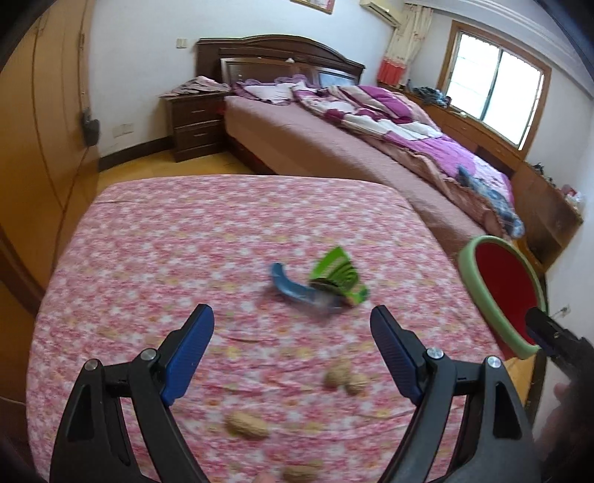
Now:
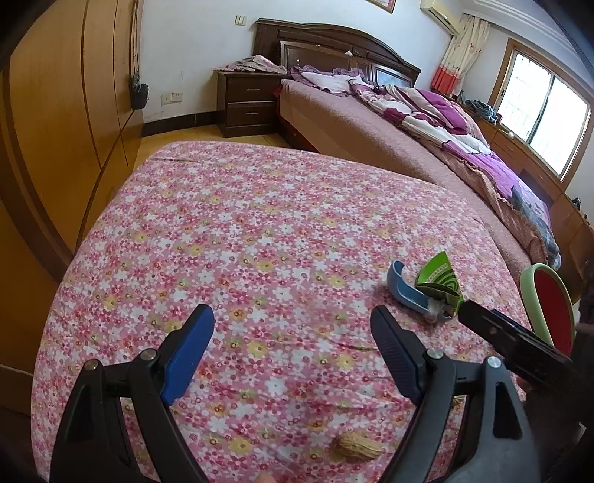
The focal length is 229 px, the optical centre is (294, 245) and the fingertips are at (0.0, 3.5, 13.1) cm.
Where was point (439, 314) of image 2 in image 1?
[328, 305]
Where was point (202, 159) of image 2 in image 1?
[133, 198]
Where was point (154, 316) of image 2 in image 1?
[100, 328]
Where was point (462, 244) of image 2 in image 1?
[376, 234]
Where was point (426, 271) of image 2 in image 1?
[320, 267]
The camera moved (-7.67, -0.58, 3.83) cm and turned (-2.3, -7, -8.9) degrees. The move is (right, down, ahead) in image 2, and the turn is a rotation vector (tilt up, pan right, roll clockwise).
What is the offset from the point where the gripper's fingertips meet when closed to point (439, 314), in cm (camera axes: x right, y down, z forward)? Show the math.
Same point in image 1: (328, 305)
Lens distortion: too large to triangulate
Estimated depth ≈ 16.0 cm
Right of the camera ≈ 12.4 cm
Down from the camera ≈ 5.9 cm
Offset = (right, down, depth) - fingertips = (12.4, 5.9, 16.0) - (0.0, 3.5, 13.1) = (12.4, 2.4, 2.9) cm
If I closed now, would that point be between the fingertips? no
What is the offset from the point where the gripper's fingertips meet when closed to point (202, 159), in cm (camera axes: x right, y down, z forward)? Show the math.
Same point in image 1: (133, 198)
Lens distortion: too large to triangulate
Estimated depth ≈ 27.2 cm
Right of the camera ≈ -12.2 cm
Down from the camera ≈ -11.5 cm
Offset = (right, down, depth) - fingertips = (-12.2, -11.5, 27.2) - (0.0, 3.5, 13.1) = (-12.2, -15.0, 14.1) cm
If I closed now, would that point be between the fingertips? no
